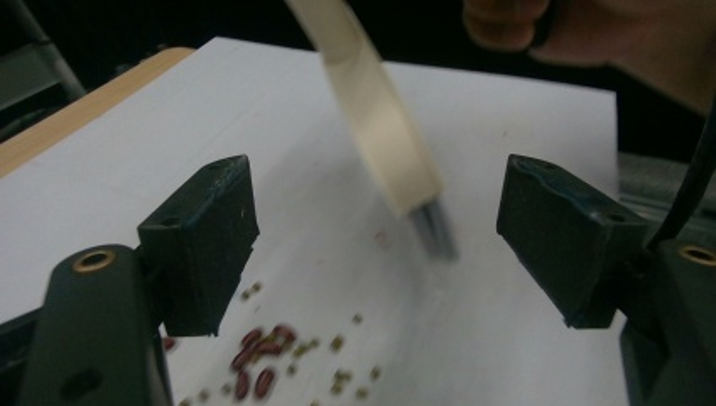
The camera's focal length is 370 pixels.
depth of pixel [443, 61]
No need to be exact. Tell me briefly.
The camera sees pixel [443, 61] at a depth of 22 in.
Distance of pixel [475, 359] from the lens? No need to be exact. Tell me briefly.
Pixel [475, 359] is at a depth of 8 in.
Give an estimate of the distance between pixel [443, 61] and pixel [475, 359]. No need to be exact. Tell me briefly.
As the crow flies, pixel [443, 61] to pixel [475, 359] is 19 in.
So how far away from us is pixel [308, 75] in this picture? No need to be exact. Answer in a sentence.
The distance from the camera to pixel [308, 75] comes out to 17 in.
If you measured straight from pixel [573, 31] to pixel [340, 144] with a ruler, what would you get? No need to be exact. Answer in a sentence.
The segment joining pixel [573, 31] and pixel [340, 144] has a length of 8 in.
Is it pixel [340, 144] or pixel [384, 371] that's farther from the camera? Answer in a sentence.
Of pixel [340, 144] and pixel [384, 371], the one sitting further away is pixel [340, 144].
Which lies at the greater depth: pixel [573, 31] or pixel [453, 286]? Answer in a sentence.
Of pixel [573, 31] and pixel [453, 286], the one sitting further away is pixel [453, 286].
